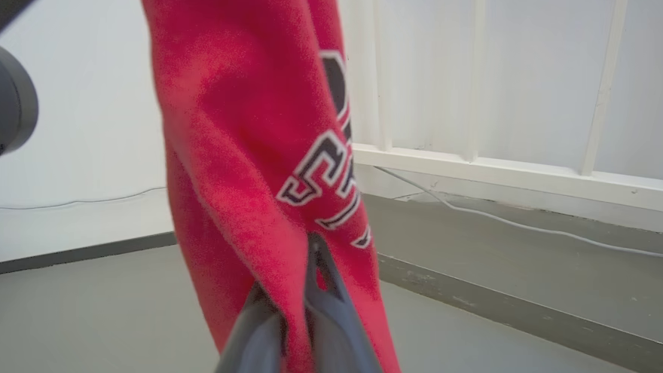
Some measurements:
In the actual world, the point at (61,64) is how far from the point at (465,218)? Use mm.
1013
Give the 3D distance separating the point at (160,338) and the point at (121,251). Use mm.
425
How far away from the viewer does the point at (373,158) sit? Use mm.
885
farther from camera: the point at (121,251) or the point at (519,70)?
point at (121,251)
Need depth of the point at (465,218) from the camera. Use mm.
921
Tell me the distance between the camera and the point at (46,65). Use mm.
788
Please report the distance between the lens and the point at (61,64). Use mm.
797
